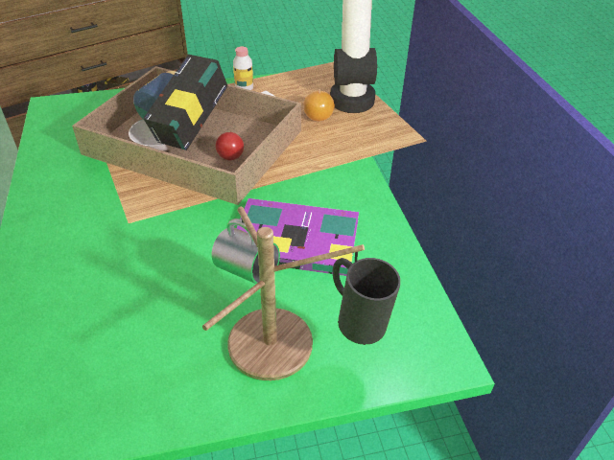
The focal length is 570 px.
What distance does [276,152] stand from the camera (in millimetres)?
1258

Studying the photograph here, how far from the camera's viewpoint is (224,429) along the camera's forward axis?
800 mm

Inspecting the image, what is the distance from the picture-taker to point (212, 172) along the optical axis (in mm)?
1124

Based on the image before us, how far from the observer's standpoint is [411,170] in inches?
68.11

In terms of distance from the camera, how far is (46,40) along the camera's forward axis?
2152 mm

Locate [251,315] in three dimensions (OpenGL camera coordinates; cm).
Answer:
(-9.0, -14.0, -93.1)

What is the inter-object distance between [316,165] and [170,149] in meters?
0.33

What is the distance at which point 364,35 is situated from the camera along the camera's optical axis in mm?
1323

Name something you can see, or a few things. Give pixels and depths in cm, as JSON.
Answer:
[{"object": "bottle", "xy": [243, 69], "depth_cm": 144.2}, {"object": "box", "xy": [186, 102], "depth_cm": 118.0}, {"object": "mug", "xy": [239, 252], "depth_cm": 86.2}]

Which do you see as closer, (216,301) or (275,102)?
(216,301)

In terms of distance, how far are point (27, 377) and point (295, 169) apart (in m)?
0.66

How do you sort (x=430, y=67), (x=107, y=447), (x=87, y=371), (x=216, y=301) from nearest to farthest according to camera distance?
(x=107, y=447)
(x=87, y=371)
(x=216, y=301)
(x=430, y=67)

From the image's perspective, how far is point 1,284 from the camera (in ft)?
3.25

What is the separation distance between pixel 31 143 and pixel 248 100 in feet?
1.66

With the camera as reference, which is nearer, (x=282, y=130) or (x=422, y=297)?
(x=422, y=297)

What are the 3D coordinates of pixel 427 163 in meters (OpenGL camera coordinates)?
(0.337, 0.187, -1.602)

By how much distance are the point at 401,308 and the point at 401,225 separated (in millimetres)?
208

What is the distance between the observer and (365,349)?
35.54 inches
